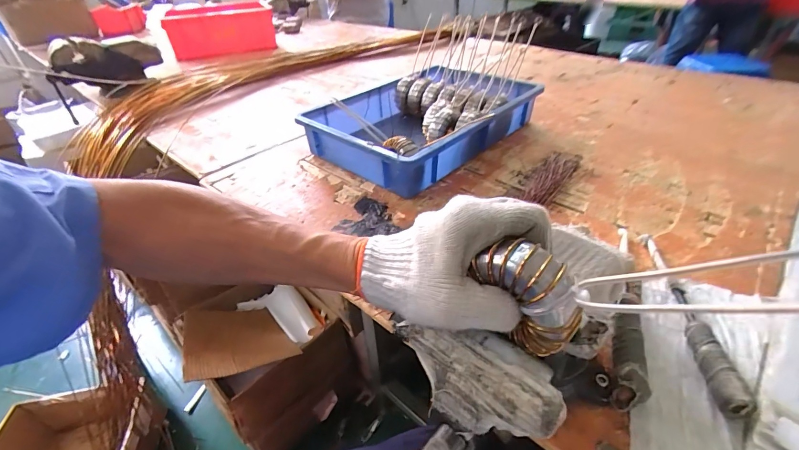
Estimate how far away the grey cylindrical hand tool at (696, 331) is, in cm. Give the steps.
Opposite edges: (639, 240), (752, 413)
Physical size across the line of sight: about 22.0 cm
Apparent size = sqrt((752 - 639)^2 + (413 - 240)^2) = 207 px
Focal length: about 380 px
Depth = focal length * physical size / apparent size = 380 * 22.0 / 207 = 40.4 cm
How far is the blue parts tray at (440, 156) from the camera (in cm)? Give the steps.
Opposite edges: (328, 161), (543, 85)
Physical size across the line of sight: about 44.6 cm
Apparent size = sqrt((543 - 328)^2 + (161 - 85)^2) = 228 px
Depth = focal length * physical size / apparent size = 380 * 44.6 / 228 = 74.3 cm
